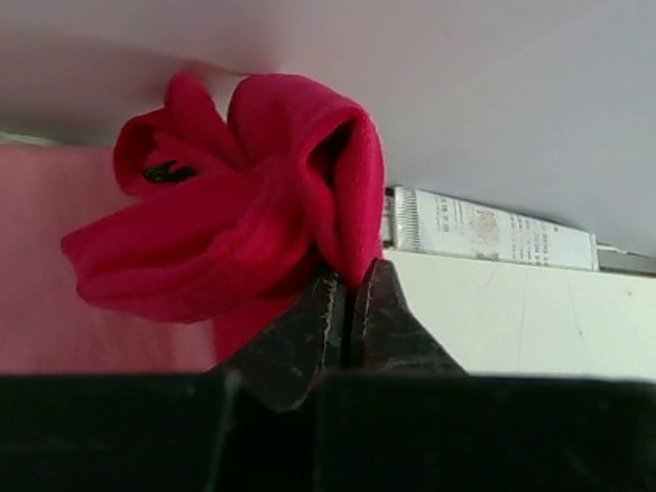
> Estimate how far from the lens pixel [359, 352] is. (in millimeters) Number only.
91
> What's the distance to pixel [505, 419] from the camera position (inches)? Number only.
1.3
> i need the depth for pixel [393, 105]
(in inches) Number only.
13.8
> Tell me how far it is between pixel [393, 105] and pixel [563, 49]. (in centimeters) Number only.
10.0
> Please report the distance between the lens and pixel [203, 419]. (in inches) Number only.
1.6
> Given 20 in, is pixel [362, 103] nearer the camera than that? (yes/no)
Yes.
